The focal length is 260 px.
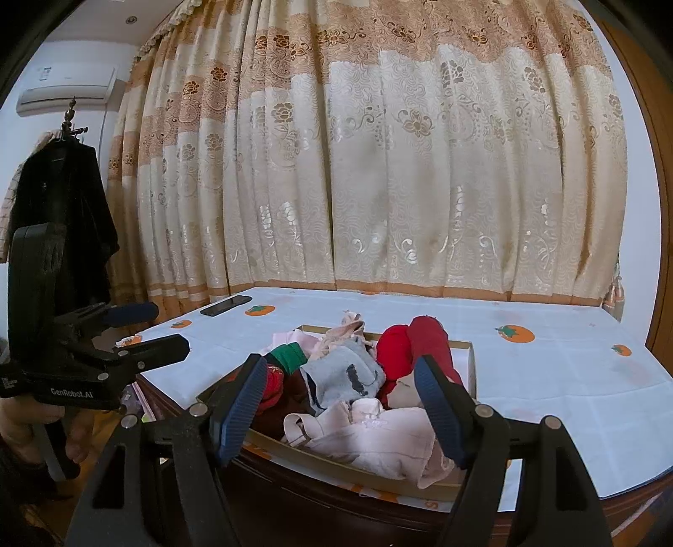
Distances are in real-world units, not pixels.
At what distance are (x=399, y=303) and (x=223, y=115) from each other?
945 millimetres

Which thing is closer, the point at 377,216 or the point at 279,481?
the point at 279,481

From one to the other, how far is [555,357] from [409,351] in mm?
272

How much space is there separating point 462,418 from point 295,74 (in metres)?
0.89

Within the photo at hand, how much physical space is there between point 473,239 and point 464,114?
1.049 feet

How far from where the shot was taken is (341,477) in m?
0.18

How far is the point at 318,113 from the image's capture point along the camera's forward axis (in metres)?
0.63

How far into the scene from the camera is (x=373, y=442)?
17.3 cm

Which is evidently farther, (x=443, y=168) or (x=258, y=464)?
(x=443, y=168)

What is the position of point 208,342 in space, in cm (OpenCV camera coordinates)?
(-27.5, 11.0, 48.5)

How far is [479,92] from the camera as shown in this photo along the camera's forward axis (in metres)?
0.43

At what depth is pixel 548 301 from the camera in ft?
1.71

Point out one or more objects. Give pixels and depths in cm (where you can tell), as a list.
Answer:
- dark coat [59, 211]
- shallow cardboard drawer tray [337, 467]: 18.0 cm
- dark red roll [429, 341]: 30.8 cm
- black phone [226, 305]: 71.4 cm

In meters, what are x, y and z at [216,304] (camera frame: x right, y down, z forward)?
(-0.381, 0.045, 0.736)

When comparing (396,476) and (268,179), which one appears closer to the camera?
(396,476)

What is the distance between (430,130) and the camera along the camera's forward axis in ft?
1.81

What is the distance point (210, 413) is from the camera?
0.07 m

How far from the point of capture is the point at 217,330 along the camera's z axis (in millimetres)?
546
